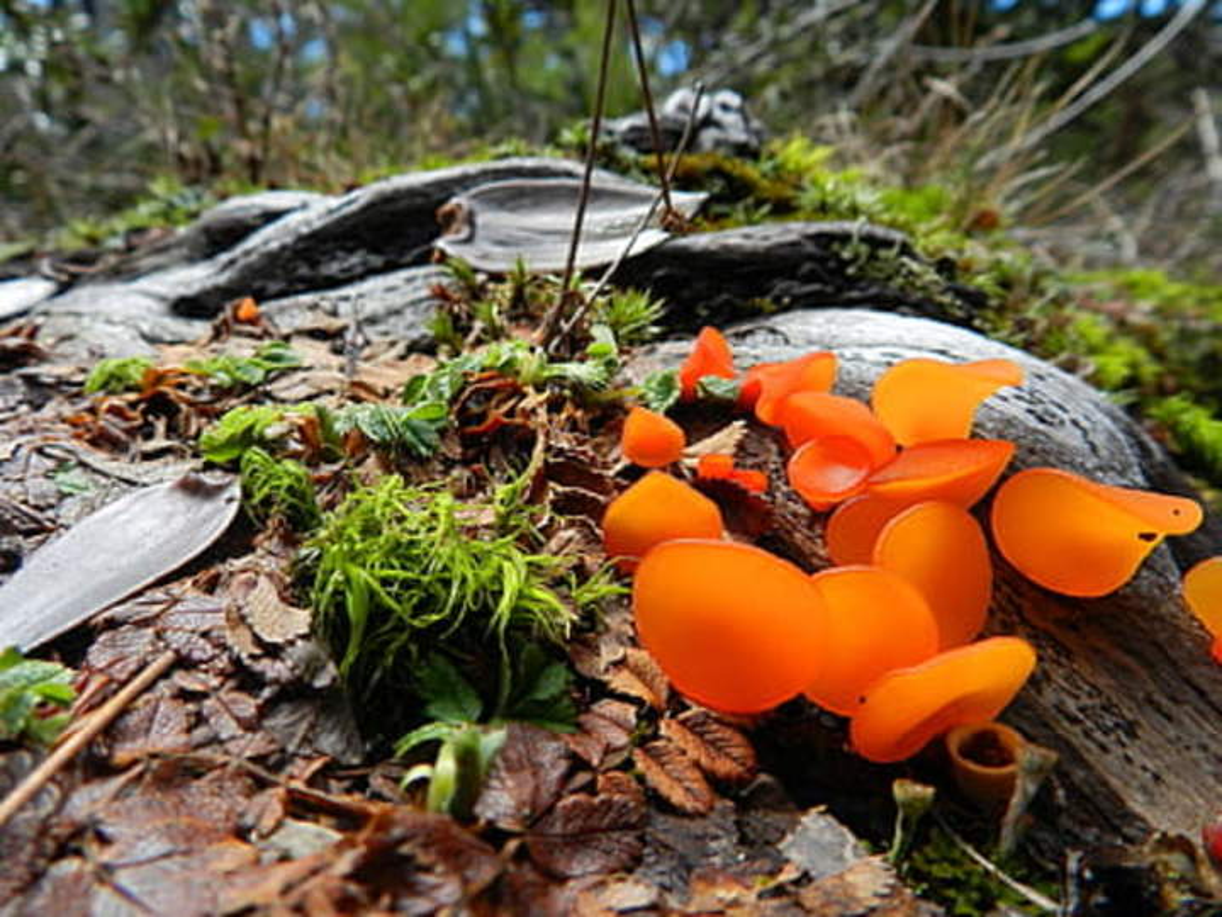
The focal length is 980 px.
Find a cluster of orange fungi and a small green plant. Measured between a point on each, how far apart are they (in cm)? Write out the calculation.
Cluster of orange fungi: pixel (878, 552), depth ≈ 9.6 cm
Small green plant: pixel (428, 579), depth ≈ 9.3 cm
Gap across the image ≈ 4.4 cm
Depth gap = 9.6 − 9.3 = 0.3 cm
Distance = √(gap across the image² + depth gap²) = √(4.4² + 0.3²) = 4.4 cm
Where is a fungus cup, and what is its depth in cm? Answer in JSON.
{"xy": [1083, 528], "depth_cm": 10.1}
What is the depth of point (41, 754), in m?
0.079
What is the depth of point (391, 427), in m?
0.114
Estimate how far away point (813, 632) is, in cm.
8.6
